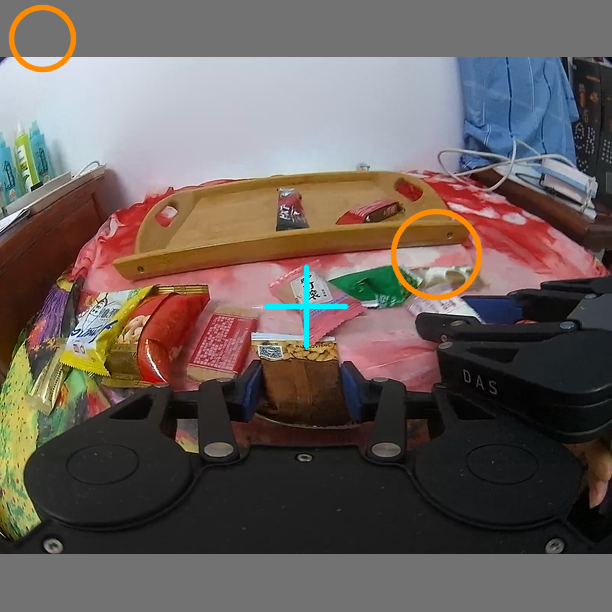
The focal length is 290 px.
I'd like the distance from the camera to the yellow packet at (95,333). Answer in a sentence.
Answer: The image puts the yellow packet at (95,333) at a depth of 0.166 m.
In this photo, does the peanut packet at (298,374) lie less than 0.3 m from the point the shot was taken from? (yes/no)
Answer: Yes.
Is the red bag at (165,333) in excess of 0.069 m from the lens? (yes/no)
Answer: Yes.
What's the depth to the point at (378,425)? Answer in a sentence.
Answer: In camera coordinates, the point at (378,425) has a depth of 0.071 m.
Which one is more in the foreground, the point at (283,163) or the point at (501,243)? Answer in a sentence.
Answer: The point at (283,163) and the point at (501,243) differ in depth, and the closer of them is the point at (501,243).
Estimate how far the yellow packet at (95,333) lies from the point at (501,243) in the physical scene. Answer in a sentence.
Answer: The straight-line distance between the point at (501,243) and the yellow packet at (95,333) is 0.409 m.
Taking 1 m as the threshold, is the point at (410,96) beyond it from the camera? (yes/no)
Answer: No.
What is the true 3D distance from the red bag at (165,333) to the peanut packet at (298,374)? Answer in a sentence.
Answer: The distance from the red bag at (165,333) to the peanut packet at (298,374) is 0.089 m.
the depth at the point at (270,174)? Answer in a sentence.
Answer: From where the picture was taken, the point at (270,174) is about 0.638 m away.
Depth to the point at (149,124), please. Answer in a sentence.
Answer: Seen from the camera, the point at (149,124) lies at a depth of 0.504 m.
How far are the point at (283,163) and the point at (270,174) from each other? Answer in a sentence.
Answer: Measured in 3D, the distance from the point at (283,163) to the point at (270,174) is 0.041 m.
